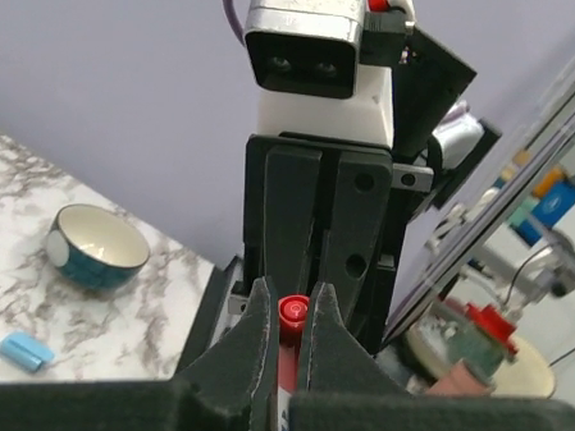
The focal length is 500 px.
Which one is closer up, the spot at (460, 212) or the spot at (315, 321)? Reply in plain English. The spot at (315, 321) is nearer.
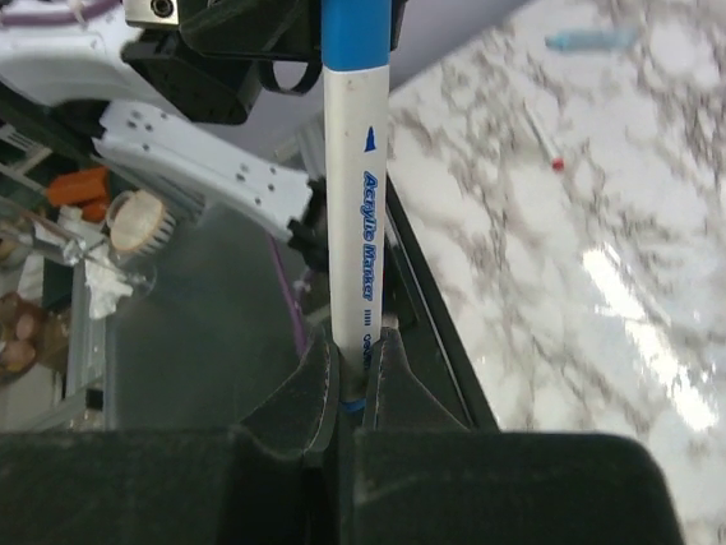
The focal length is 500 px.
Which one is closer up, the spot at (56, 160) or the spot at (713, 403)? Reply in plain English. The spot at (713, 403) is nearer.
